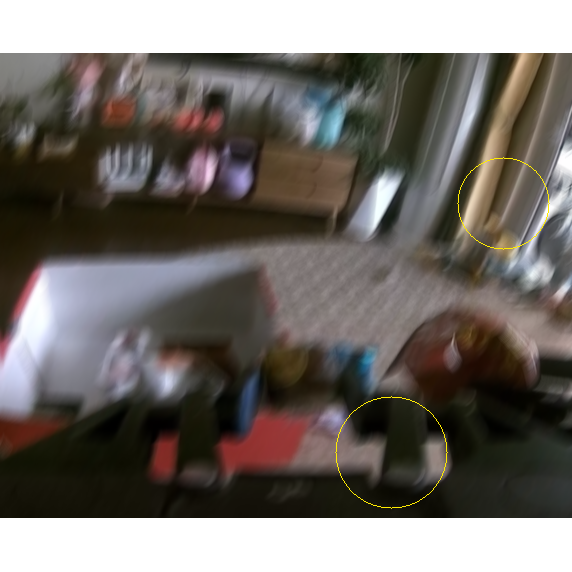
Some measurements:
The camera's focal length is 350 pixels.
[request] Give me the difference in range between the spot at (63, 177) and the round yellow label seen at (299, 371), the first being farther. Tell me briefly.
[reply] The spot at (63, 177) is 1.38 metres farther back.
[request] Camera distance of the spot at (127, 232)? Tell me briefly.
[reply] It's about 1.61 metres away.
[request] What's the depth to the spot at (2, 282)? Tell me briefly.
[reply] 1.15 metres.
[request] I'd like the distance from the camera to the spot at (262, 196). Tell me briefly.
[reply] Roughly 1.79 metres from the viewpoint.
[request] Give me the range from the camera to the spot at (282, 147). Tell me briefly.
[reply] 1.64 metres or so.
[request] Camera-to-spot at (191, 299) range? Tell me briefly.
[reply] Approximately 0.43 metres.
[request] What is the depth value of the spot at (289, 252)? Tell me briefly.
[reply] 0.69 metres, roughly.
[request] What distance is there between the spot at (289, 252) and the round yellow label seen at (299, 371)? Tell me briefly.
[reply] It comes to 0.56 metres.
